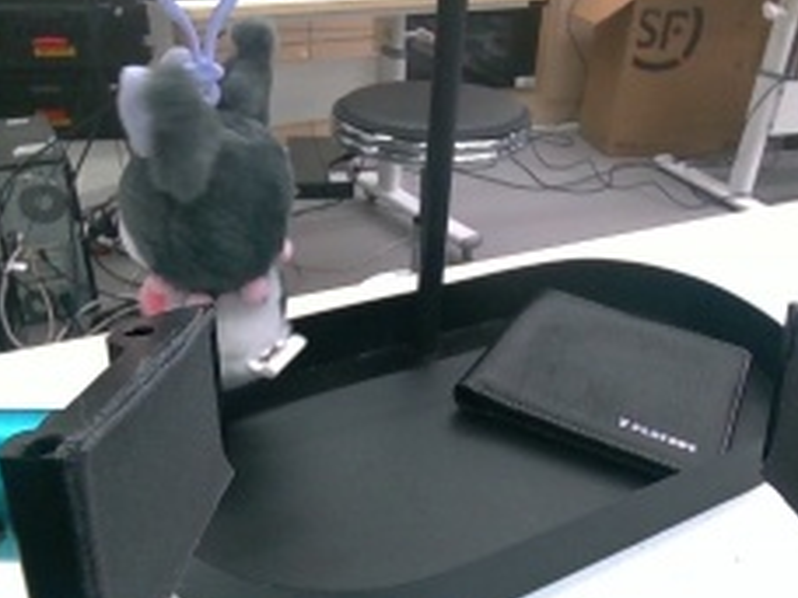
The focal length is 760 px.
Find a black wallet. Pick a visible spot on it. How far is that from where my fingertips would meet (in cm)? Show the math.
Where the fingertips would meet: pixel (500, 385), depth: about 11.2 cm
Black wallet: pixel (607, 382), depth: about 33.4 cm
Ahead = object depth - fingertip depth = 33.4 - 11.2 = 22.2 cm
Right of the fingertips: about 6.8 cm
Down from the fingertips: about 1.2 cm
Straight-line distance = sqrt(ahead^2 + right^2 + down^2) = sqrt(22.2^2 + 6.8^2 + 1.2^2) = 23.2 cm
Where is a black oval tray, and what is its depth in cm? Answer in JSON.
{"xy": [390, 536], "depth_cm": 27.2}
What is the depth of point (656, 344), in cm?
35.9
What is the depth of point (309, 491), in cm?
29.0
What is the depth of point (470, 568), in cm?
23.0
